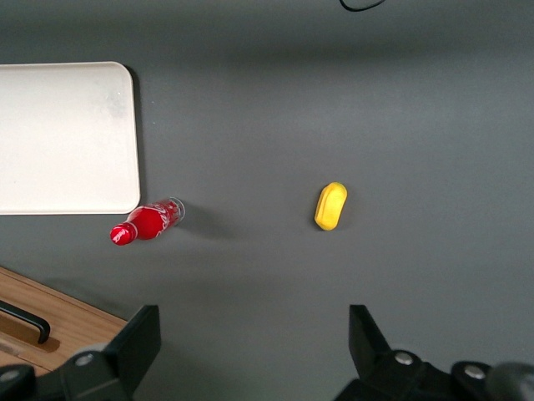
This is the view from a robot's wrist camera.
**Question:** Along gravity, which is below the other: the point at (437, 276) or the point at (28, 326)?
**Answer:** The point at (437, 276).

